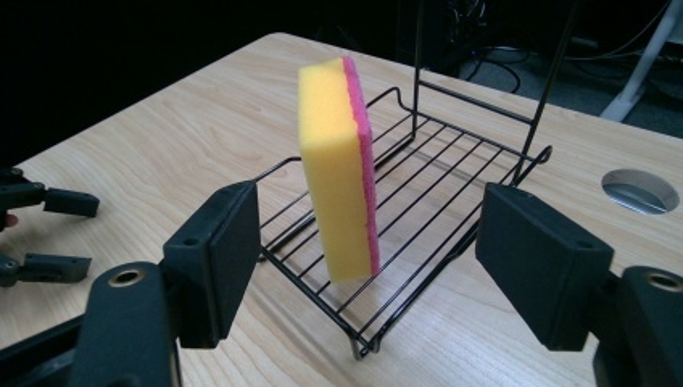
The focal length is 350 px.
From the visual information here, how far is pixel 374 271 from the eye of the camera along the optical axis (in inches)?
8.19

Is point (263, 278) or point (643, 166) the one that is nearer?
point (263, 278)

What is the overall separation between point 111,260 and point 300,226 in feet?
0.54

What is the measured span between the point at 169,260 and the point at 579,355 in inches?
9.12

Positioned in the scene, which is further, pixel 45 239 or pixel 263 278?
pixel 45 239

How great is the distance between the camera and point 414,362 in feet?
0.69

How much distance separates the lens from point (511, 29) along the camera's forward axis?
68.49 inches

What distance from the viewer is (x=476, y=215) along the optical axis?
28.0cm

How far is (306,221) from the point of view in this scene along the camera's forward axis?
299 mm

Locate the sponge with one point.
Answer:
(334, 170)

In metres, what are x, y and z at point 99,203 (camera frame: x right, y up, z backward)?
(-0.229, -0.010, -0.330)

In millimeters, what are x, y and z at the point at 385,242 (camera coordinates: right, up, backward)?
(35, -39, -273)

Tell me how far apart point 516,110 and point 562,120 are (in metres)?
0.04

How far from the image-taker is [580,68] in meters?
1.60

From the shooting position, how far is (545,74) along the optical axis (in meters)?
1.60

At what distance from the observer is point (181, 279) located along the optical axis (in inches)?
2.72

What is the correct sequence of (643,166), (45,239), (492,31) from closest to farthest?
(643,166) < (45,239) < (492,31)

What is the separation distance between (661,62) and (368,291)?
2.04 m
